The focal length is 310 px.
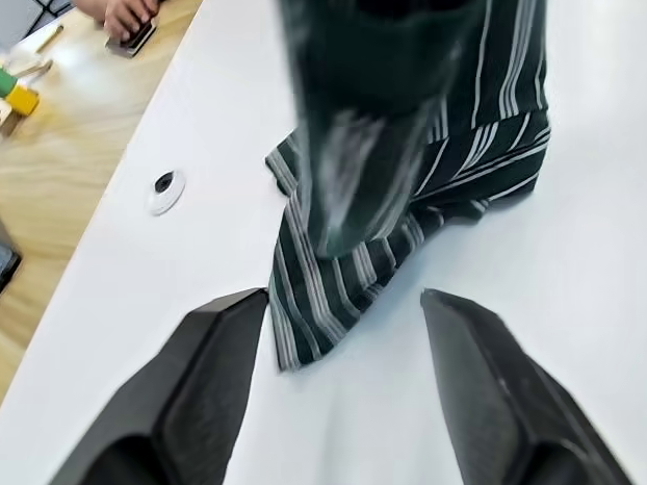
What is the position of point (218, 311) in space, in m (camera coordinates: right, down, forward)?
(-0.025, 0.016, 0.074)

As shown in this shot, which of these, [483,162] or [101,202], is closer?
[483,162]

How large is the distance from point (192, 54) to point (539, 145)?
472 mm

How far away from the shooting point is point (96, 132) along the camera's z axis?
1.703 feet

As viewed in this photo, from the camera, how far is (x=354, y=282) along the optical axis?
0.197m

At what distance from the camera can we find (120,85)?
0.555 m

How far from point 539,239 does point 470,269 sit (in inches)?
1.56

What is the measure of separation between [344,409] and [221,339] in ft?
0.465

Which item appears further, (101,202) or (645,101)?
(101,202)

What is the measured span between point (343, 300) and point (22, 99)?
90.1 cm

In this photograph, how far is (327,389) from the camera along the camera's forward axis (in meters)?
0.190

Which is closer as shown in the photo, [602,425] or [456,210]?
[602,425]

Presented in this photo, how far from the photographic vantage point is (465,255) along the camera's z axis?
18.8 cm

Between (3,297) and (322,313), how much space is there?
1.654ft

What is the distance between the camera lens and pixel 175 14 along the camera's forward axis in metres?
0.578

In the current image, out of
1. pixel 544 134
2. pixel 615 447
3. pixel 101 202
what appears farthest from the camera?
pixel 101 202

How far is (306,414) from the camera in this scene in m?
0.189

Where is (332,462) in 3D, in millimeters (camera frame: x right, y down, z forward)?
(5, 125, 172)

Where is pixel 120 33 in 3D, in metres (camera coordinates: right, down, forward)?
(-0.370, -0.378, 0.610)

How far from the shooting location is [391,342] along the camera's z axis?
18.5cm

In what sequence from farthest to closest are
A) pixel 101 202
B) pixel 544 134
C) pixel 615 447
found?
pixel 101 202 → pixel 544 134 → pixel 615 447

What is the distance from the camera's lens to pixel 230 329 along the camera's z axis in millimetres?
73
